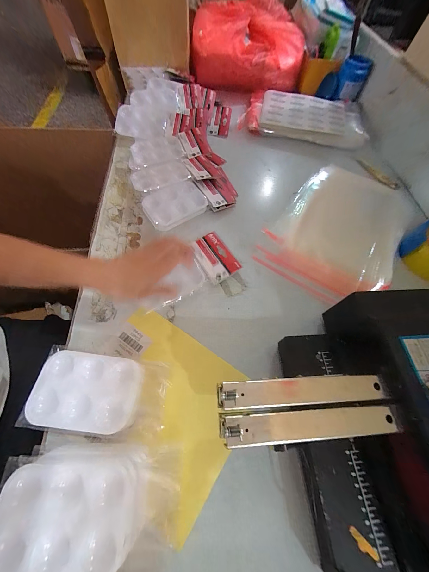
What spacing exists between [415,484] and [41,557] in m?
0.361

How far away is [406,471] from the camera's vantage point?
221 mm

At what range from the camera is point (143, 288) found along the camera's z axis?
284mm

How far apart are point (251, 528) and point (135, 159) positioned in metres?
0.693

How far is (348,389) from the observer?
23.2 centimetres

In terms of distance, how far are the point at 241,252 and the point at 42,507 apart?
426mm

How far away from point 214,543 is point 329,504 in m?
0.136

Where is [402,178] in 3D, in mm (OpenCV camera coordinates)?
(457, -262, 519)

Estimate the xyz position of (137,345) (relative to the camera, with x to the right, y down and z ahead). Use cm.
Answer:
(-12.4, 9.4, 34.1)

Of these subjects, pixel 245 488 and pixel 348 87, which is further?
pixel 348 87

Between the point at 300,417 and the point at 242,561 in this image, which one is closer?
the point at 300,417

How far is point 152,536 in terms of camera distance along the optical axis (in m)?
0.233

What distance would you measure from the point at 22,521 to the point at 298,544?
11.52 inches

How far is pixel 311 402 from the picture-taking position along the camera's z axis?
0.726 ft

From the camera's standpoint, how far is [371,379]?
9.43 inches

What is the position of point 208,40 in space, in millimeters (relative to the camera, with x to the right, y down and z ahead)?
(-18, -749, 650)

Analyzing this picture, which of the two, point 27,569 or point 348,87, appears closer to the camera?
point 27,569

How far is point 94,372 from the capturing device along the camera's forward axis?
0.921ft

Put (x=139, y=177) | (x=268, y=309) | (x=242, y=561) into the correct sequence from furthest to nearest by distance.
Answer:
1. (x=139, y=177)
2. (x=268, y=309)
3. (x=242, y=561)

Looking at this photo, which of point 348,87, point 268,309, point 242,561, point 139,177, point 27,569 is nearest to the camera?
point 27,569

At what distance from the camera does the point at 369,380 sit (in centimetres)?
23.9

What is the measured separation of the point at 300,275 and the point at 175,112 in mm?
528

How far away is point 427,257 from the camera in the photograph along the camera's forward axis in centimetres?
40.9
